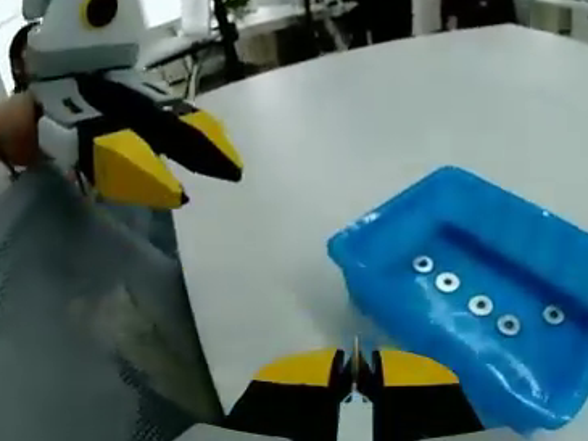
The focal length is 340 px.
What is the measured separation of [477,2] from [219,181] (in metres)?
1.80

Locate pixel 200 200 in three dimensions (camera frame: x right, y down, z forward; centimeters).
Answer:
(-10.7, -2.1, 37.8)

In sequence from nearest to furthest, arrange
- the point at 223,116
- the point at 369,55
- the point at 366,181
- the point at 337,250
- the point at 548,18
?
the point at 337,250 → the point at 366,181 → the point at 223,116 → the point at 369,55 → the point at 548,18

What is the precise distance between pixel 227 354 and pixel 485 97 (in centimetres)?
49.4

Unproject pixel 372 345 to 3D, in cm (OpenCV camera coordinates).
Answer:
(4.8, 8.1, 20.5)

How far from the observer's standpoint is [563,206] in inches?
9.55

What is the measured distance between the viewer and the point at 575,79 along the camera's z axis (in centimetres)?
44.8

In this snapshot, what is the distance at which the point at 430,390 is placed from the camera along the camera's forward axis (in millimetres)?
75

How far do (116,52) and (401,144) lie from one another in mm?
318

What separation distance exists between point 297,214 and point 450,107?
0.963 ft

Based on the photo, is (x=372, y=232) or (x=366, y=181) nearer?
(x=372, y=232)

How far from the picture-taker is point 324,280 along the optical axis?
10.04 inches

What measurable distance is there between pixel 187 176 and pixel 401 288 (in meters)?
0.31

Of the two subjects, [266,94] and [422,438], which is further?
[266,94]

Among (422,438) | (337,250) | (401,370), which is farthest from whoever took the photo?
(337,250)

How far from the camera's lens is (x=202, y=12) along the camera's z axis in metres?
0.72

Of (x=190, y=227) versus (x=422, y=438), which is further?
(x=190, y=227)

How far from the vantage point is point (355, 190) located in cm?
33.3

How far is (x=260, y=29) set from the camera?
6.091ft

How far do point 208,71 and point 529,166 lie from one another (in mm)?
2269

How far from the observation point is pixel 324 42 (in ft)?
7.49

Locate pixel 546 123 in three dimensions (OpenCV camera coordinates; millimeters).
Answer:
(337, -126, 352)

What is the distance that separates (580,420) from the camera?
0.388 ft
